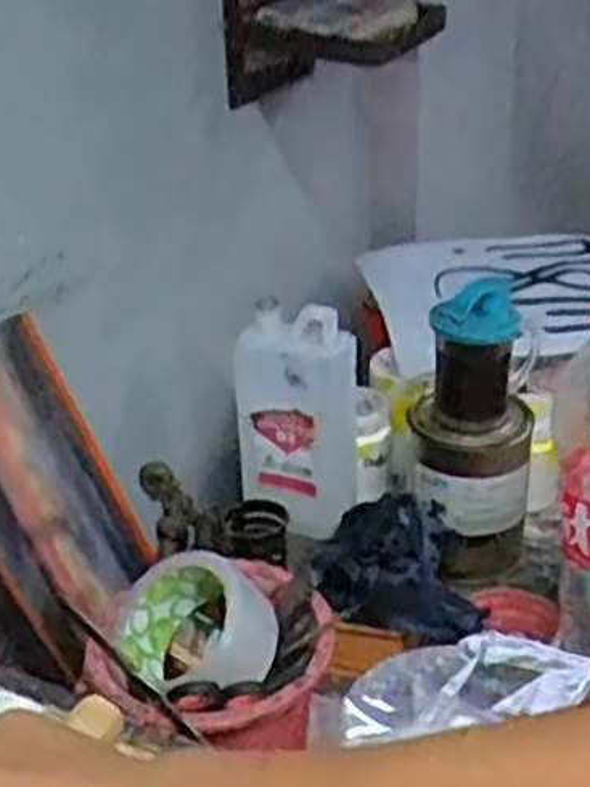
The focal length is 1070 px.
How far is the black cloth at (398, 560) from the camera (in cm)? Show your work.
Endpoints: (358, 503), (445, 644)
True size: about 12.4 cm
Size in pixels = sqrt((445 - 358)^2 + (644 - 503)^2) = 166 px
Depth = focal length * true size / size in pixels = 1070 * 12.4 / 166 = 79.9 cm
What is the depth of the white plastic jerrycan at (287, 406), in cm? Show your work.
Endpoints: (307, 304), (307, 537)
True size: about 20.8 cm
Size in pixels = 537 - 304 = 233 px
Depth = focal length * true size / size in pixels = 1070 * 20.8 / 233 = 95.5 cm
